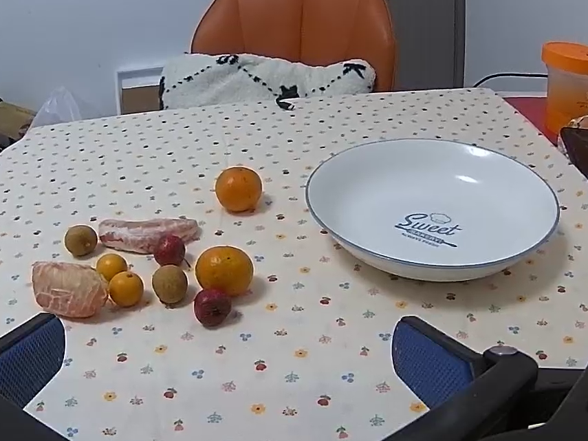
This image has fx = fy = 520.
Operator: Do you know how wide the orange at pixel (x=224, y=270) is?
Robot: Approximately 0.039 m.
Operator: Tell me which of the red fruit at pixel (x=212, y=304) and the white bowl sits nearer to the lens.
Robot: The red fruit.
Operator: Estimate the distance that separates the orange at pixel (x=224, y=270) and the white bowl at pixel (x=419, y=208).
Robot: Approximately 0.191 m.
Operator: For this image, determine the depth of the orange at pixel (x=224, y=270).
Robot: Approximately 0.340 m.
